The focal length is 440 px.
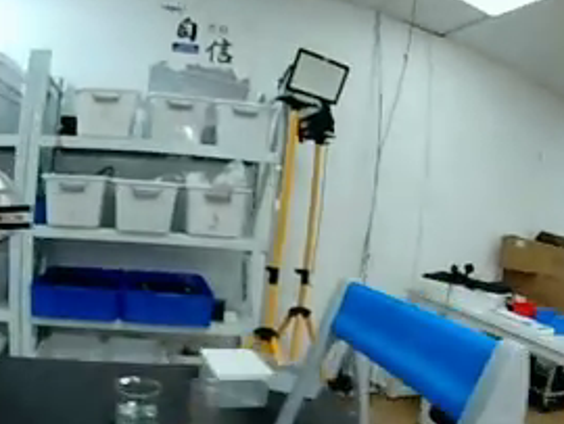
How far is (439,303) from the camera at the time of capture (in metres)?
2.386

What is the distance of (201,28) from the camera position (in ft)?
8.301

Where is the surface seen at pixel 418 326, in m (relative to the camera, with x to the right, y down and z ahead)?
(0.131, 0.101, 0.391)

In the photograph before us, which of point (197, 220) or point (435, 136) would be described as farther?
point (435, 136)

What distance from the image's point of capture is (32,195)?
68.97 inches

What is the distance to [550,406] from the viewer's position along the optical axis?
105.77 inches

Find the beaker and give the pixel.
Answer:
[141,412]

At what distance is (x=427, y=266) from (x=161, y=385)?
8.763ft

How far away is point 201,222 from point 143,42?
4.081ft

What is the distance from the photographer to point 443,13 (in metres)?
2.770

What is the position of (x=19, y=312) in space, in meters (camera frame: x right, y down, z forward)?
(-1.204, 0.433, 1.739)

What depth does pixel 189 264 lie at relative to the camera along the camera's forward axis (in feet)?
8.240

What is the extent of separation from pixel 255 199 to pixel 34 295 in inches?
51.08

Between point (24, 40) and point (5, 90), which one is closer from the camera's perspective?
point (5, 90)

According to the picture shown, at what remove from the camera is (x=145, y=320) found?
1876mm

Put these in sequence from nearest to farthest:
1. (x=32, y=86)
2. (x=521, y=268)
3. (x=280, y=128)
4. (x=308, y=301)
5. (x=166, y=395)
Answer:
1. (x=166, y=395)
2. (x=32, y=86)
3. (x=280, y=128)
4. (x=308, y=301)
5. (x=521, y=268)

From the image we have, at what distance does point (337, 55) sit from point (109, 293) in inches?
81.78

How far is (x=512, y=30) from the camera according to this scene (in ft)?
8.919
